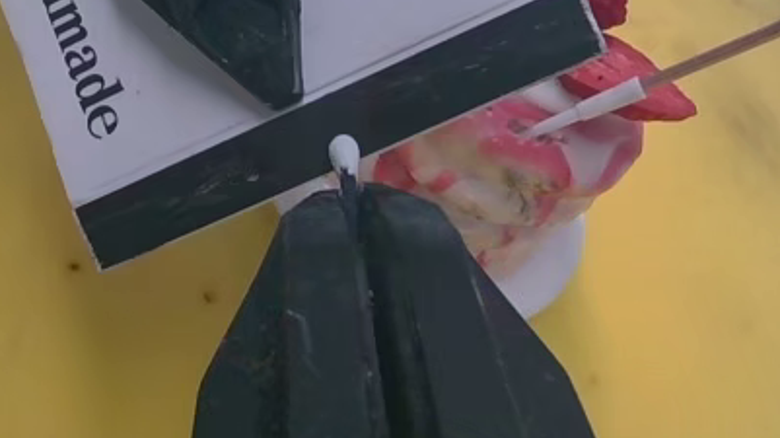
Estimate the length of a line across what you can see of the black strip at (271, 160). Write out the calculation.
Real span ≈ 7.7 cm
Opposite edges: (91, 242), (585, 18)
Span in the image = √((585 − 91)² + (242 − 18)²) = 542 px
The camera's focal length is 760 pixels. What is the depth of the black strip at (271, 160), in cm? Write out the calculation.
Depth = focal length × real span / span in the image = 760 × 7.7 / 542 = 10.8 cm
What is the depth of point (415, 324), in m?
0.068
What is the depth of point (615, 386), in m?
0.240
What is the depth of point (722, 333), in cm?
27.1
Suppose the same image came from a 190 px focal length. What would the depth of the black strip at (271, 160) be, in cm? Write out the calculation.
Depth = focal length × real span / span in the image = 190 × 7.7 / 542 = 2.7 cm
